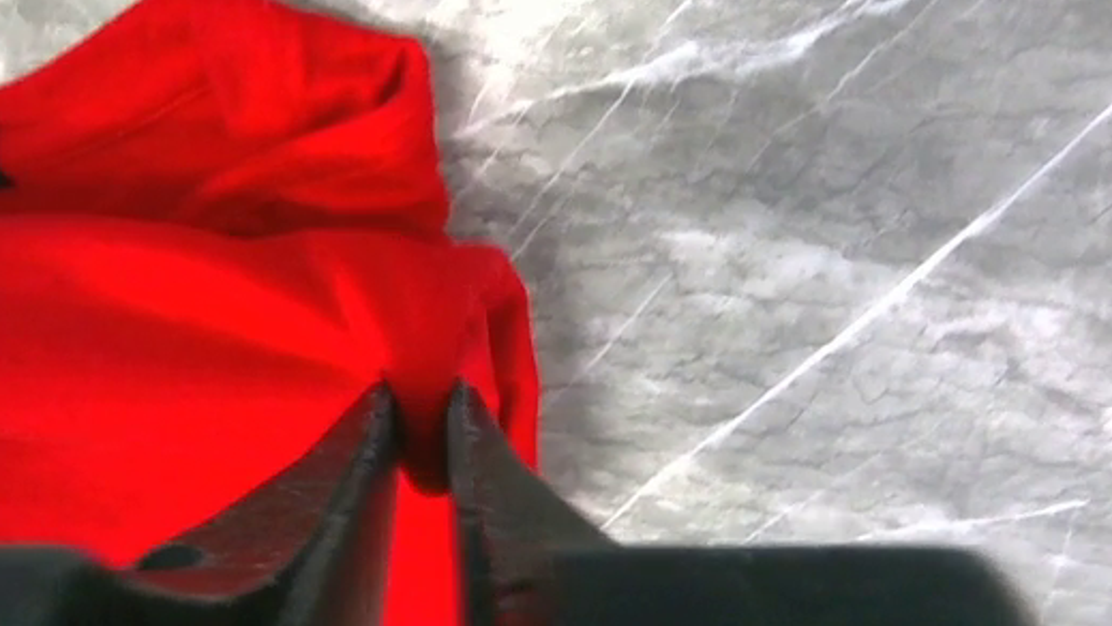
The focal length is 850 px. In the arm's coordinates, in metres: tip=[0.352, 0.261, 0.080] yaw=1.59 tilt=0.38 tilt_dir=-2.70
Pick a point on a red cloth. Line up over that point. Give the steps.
Red cloth: at (76, 356)
Going straight down, the gripper lands at: (422, 405)
Error right in the picture: about -0.081 m
Error up in the picture: about -0.010 m, ignoring height (the point only appears above the landing spot because of the viewpoint)
Picture right, in the arm's axes = (cos(yaw), sin(yaw)) = (cos(1.59), sin(1.59)) = (-0.019, 1.000)
Picture up, in the arm's axes = (-sin(yaw), cos(yaw)) = (-1.000, -0.019)
Move = error right * picture right + error up * picture up = -0.081 * (-0.019, 1.000) + (-0.010) * (-1.000, -0.019) = (0.012, -0.081) m
New position = tip + move = (0.352, 0.261) + (0.012, -0.081) = (0.364, 0.180) m
Distance to move = sqrt(0.012^2 + (-0.081)^2) = 0.082 m
Lined up to begin with (within 0.02 m)? 0.082 >= 0.02, so no
